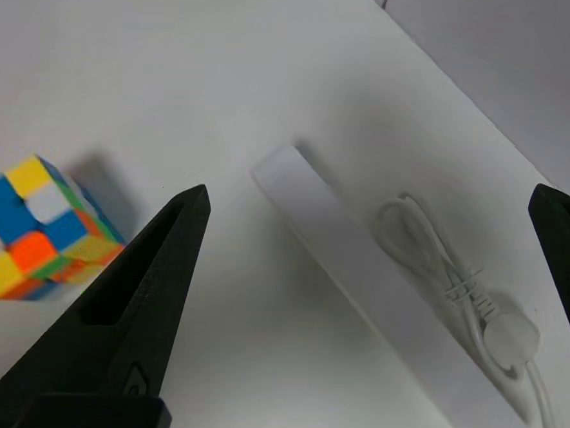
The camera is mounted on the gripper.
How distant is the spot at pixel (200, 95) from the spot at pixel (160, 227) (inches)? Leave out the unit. 9.2
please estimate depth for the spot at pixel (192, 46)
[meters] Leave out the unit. 0.325
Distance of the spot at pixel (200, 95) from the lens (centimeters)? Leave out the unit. 31.5
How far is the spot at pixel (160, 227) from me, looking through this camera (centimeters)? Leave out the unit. 10.2
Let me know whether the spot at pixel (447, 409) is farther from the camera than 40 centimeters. Nope
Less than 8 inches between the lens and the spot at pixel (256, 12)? Nope
